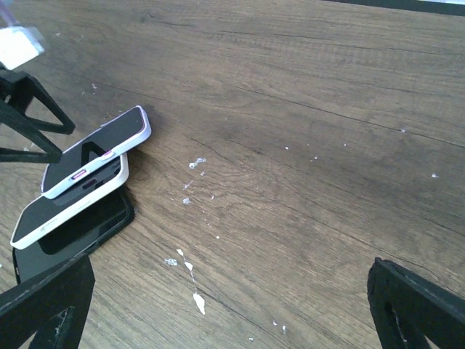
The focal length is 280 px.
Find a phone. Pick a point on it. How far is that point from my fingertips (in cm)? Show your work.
Where the fingertips would meet: at (235, 276), depth ≈ 9.5 cm
Phone: at (126, 131), depth ≈ 34.3 cm
Ahead = object depth − fingertip depth = 34.3 − 9.5 = 24.8 cm
Right of the fingertips ≈ -12.8 cm
Down from the fingertips ≈ -8.7 cm
Total distance = √(ahead² + right² + down²) = √(24.8² + (-12.8)² + (-8.7)²) = 29.2 cm
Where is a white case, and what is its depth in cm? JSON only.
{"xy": [118, 181], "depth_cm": 31.3}
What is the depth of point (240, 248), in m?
0.28
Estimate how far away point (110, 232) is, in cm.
31.5
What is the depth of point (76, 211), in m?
0.31
